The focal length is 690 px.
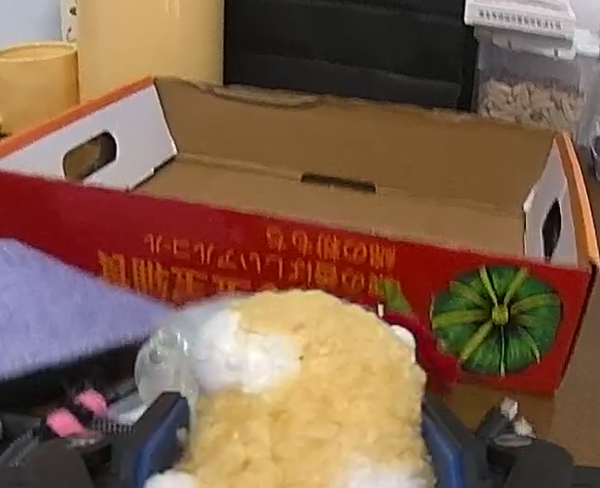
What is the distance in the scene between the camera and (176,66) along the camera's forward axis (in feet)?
1.93

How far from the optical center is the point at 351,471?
3.95 inches

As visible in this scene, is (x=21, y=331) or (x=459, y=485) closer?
(x=459, y=485)

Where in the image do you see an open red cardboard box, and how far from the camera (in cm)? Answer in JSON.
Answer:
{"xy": [300, 226], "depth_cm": 30.3}

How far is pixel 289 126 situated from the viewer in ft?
1.73

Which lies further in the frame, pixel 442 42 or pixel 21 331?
pixel 442 42

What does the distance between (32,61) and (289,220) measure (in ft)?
1.35

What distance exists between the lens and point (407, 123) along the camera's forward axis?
49.9 centimetres

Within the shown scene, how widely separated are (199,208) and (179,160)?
0.26 m

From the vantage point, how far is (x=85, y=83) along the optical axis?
23.98 inches

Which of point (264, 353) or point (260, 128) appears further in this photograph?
point (260, 128)

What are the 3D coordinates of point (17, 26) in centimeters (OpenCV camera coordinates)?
(-42.0, -32.3, 93.0)

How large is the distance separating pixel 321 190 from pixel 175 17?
20.5 centimetres

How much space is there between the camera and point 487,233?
472mm

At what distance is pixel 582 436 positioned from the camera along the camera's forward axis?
0.930 feet

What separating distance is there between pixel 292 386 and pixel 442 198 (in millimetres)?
416

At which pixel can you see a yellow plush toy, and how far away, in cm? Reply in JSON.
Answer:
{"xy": [300, 449], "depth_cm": 10.3}

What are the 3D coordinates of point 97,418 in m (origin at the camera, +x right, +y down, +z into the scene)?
(-0.077, 0.066, 0.249)

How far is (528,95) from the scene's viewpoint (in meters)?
0.59
